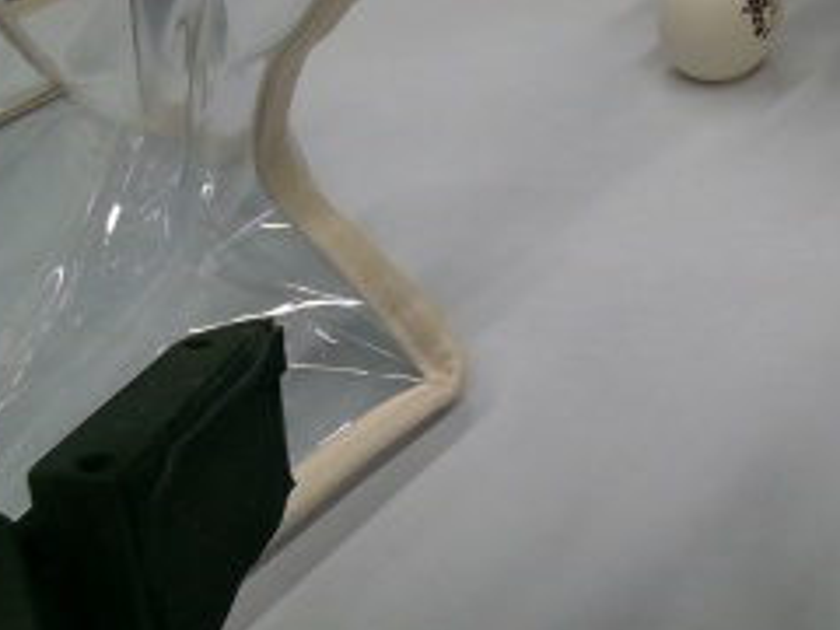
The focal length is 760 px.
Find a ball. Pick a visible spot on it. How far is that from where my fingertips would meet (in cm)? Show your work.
Where the fingertips would meet: pixel (589, 374), depth ≈ 11.2 cm
Ball: pixel (722, 12), depth ≈ 23.8 cm
Ahead = object depth - fingertip depth = 23.8 - 11.2 = 12.6 cm
Right of the fingertips ≈ 5.3 cm
Down from the fingertips ≈ -11.2 cm
Total distance = √(ahead² + right² + down²) = √(12.6² + 5.3² + (-11.2)²) = 17.7 cm
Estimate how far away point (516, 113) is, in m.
0.260
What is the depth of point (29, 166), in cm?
26.3
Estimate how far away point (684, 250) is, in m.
0.203
